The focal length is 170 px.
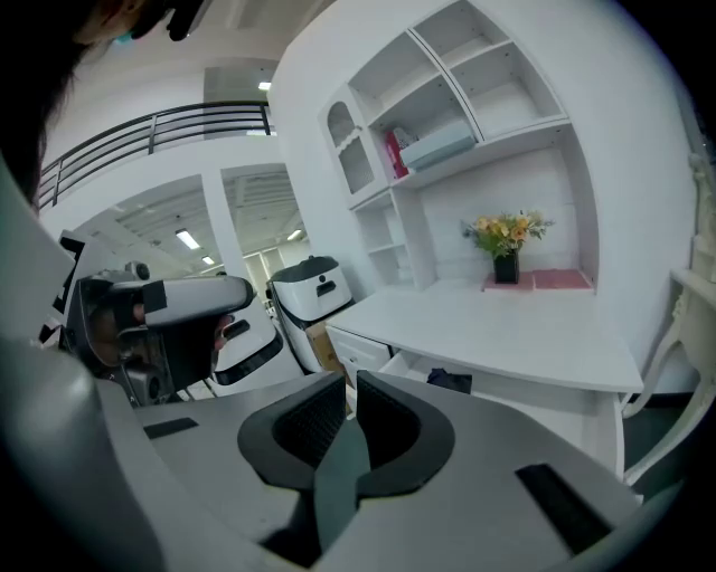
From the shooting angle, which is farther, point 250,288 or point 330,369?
point 330,369

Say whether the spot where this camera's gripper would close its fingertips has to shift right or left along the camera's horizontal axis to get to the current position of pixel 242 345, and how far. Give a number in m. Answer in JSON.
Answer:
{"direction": "left", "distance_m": 0.635}

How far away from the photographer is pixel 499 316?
400 mm

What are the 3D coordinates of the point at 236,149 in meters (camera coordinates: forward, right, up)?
(1.331, -1.341, 1.512)

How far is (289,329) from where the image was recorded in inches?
48.16

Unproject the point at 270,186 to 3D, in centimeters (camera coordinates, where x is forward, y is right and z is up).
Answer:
(221.0, -133.8, 152.2)

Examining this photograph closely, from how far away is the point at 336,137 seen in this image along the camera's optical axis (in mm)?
758

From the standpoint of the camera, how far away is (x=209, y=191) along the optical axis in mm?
1236

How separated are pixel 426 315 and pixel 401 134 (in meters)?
0.788

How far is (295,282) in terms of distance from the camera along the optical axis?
1101mm

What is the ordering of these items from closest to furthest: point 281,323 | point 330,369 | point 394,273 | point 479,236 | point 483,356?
point 483,356 < point 479,236 < point 330,369 < point 394,273 < point 281,323

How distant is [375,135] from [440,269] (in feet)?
2.469

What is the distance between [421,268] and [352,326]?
42.9cm

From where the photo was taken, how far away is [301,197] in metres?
1.692

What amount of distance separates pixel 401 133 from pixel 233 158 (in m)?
1.839

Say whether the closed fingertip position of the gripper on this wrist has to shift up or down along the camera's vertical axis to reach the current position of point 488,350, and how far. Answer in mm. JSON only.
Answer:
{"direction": "down", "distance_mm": 94}

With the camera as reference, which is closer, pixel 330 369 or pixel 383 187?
pixel 383 187

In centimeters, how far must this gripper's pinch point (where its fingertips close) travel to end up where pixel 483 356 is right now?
35.8

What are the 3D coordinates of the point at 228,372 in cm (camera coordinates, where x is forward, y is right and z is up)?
(73.3, -70.3, -47.8)

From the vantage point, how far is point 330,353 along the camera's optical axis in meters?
0.915

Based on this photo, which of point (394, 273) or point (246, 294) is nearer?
point (246, 294)

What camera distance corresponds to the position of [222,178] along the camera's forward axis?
1408mm

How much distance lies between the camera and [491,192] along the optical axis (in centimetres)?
56.0

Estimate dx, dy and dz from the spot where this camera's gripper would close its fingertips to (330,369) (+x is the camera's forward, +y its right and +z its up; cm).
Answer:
(83.4, -15.4, -44.7)

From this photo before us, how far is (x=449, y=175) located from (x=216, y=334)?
3.107ft

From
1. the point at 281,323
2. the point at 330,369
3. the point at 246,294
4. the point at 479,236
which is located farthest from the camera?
the point at 281,323

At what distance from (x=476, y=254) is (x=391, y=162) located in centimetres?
59.3
